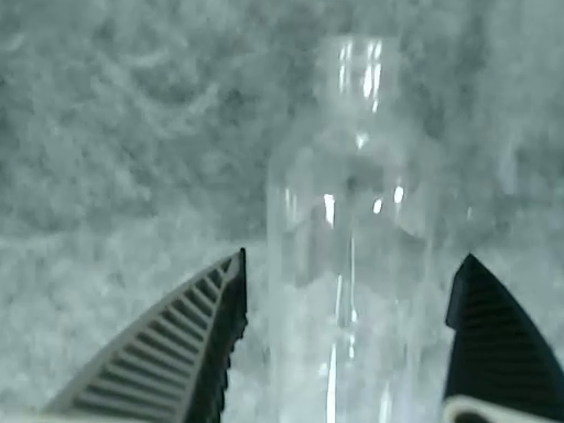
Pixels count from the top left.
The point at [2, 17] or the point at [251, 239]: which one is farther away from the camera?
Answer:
the point at [251, 239]
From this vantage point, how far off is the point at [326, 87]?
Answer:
around 4.6 inches
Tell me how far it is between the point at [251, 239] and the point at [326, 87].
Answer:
around 1.8 inches
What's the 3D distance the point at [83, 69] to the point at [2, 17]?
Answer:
around 0.7 inches
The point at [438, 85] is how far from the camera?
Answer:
around 4.7 inches
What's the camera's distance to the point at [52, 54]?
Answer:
around 4.2 inches
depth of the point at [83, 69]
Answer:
around 4.3 inches
